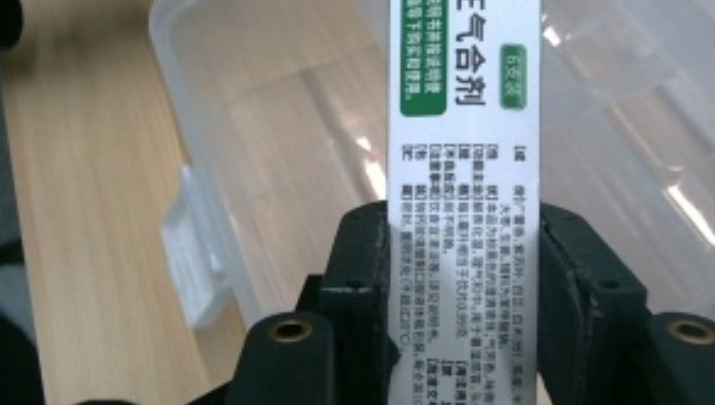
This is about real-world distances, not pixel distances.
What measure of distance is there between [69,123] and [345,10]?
0.762 ft

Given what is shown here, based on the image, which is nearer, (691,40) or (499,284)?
(499,284)

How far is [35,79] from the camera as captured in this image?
0.449 meters

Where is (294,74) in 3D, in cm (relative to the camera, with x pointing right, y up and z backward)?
(-4.8, 10.1, -42.6)

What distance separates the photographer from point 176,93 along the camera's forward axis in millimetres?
302

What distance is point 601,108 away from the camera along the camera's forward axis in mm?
381

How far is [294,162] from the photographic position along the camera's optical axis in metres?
0.386

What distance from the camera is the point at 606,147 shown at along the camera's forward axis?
365 mm

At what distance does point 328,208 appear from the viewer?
365 millimetres

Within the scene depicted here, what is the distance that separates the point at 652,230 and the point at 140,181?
0.354m

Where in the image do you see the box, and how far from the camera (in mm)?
(462, 164), 92 mm

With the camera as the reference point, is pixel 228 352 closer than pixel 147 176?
Yes

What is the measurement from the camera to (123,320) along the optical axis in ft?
1.124

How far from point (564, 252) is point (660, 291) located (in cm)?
28.2

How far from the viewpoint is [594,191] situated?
0.350 meters

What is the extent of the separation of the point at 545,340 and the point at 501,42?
5.2 cm

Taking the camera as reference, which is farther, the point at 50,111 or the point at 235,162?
the point at 50,111

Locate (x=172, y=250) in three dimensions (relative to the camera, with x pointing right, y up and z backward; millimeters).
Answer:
(-101, -27, -304)
